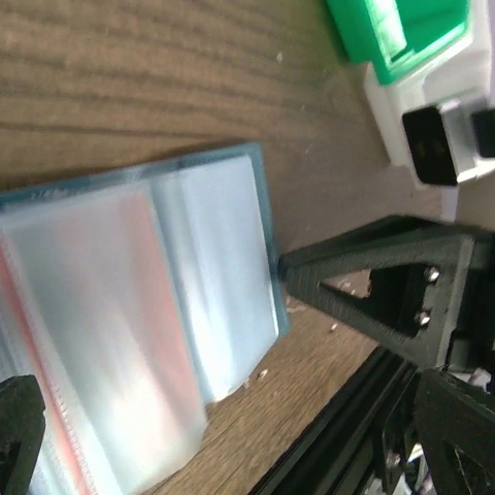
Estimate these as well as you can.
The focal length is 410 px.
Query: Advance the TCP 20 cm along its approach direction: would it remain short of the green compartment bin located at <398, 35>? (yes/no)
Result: yes
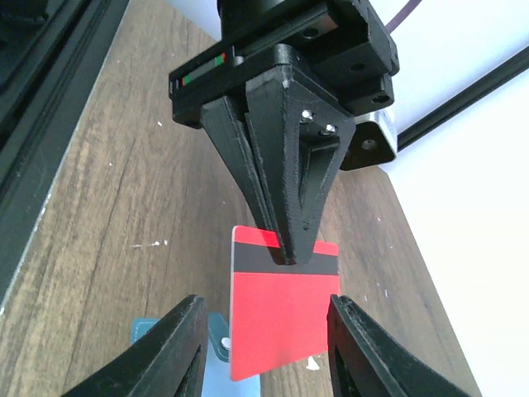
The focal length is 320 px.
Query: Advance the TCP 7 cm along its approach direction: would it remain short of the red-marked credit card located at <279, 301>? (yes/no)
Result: no
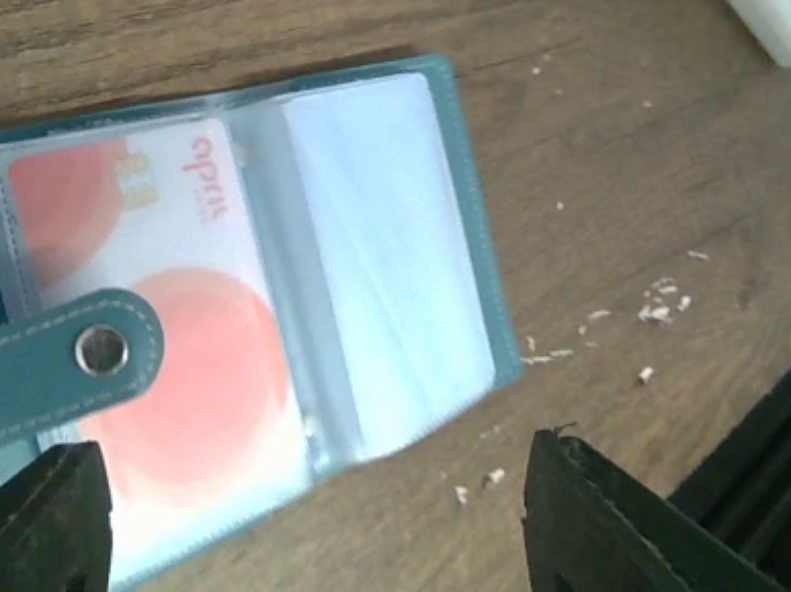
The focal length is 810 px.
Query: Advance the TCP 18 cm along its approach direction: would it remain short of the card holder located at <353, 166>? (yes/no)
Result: no
